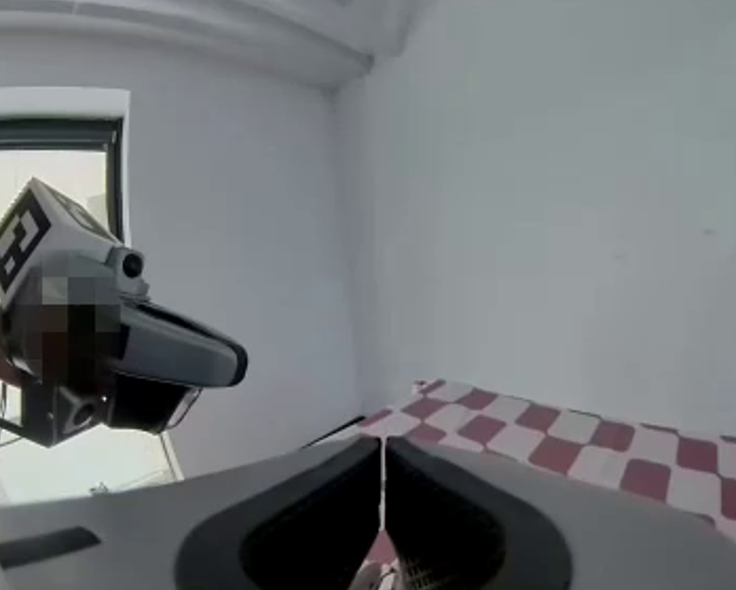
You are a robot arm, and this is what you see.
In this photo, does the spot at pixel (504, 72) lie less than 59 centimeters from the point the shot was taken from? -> no
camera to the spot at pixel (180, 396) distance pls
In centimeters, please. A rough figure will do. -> 19 centimeters
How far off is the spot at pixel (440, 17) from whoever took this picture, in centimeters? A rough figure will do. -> 109 centimeters
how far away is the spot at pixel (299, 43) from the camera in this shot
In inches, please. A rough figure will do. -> 46 inches
